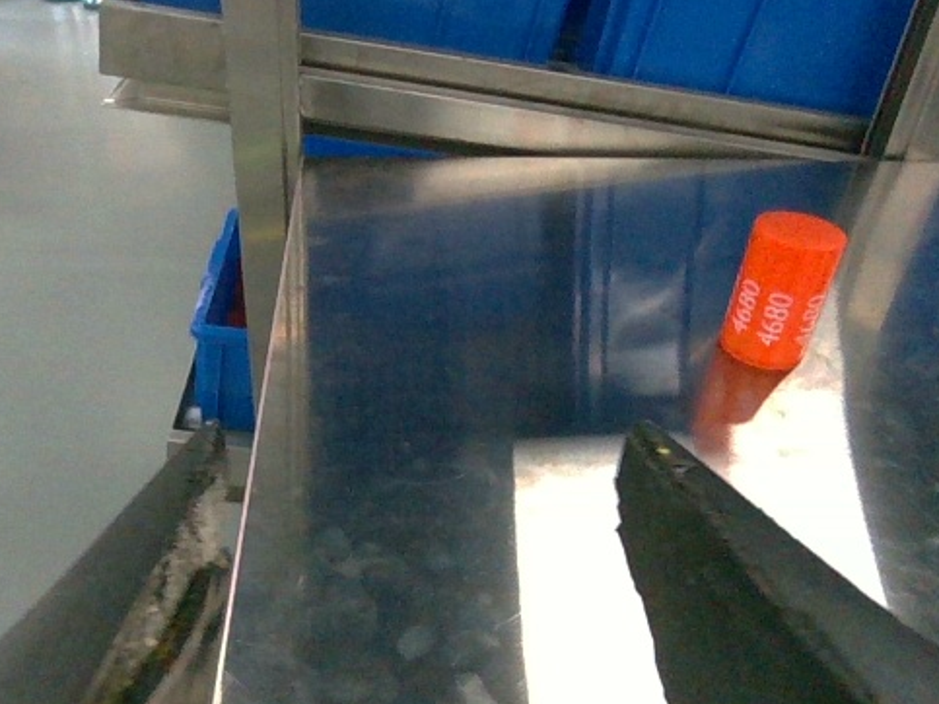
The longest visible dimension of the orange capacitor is 94 mm.
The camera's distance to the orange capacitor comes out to 436 mm.
